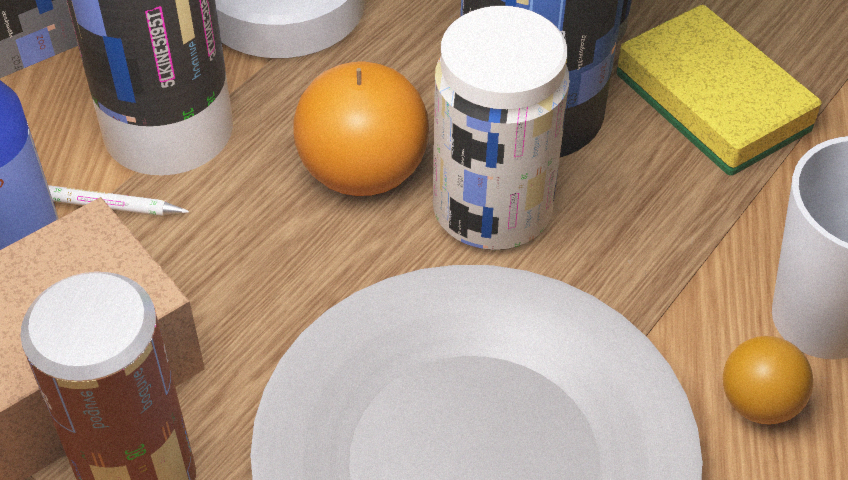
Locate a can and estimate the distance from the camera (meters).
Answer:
(107, 379), 0.506 meters

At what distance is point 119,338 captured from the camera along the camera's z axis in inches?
20.10

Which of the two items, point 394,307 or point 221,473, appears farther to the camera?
point 394,307

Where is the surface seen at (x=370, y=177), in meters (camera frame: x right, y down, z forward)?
(-0.029, -0.033, 0.697)

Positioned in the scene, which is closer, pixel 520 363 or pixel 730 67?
pixel 520 363

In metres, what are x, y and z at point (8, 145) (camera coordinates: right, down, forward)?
(-0.199, -0.045, 0.626)

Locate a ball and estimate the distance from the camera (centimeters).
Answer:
(767, 380), 61.6 centimeters

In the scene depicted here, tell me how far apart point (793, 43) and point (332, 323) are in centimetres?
36.1

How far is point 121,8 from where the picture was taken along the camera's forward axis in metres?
0.648

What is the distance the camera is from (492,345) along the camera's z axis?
2.179ft

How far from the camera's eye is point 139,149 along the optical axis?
2.391 feet

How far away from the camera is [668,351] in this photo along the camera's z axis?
2.206 feet

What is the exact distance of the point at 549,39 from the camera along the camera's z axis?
0.637 m

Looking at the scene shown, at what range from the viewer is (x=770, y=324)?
0.684 metres

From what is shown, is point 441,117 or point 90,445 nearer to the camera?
point 90,445

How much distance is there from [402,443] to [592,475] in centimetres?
9.2

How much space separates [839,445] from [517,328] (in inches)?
6.58

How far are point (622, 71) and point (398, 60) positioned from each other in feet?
0.449

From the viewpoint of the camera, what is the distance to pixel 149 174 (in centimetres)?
74.4
